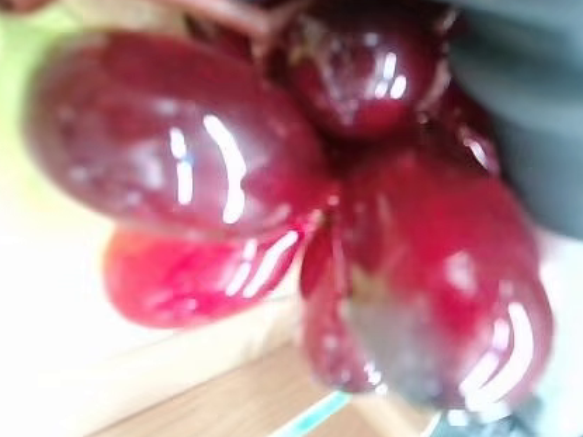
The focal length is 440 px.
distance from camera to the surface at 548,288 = 0.077 m
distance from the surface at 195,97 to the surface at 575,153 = 0.053 m
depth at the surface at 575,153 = 0.058 m
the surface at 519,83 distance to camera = 0.055 m
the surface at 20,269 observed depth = 0.154 m
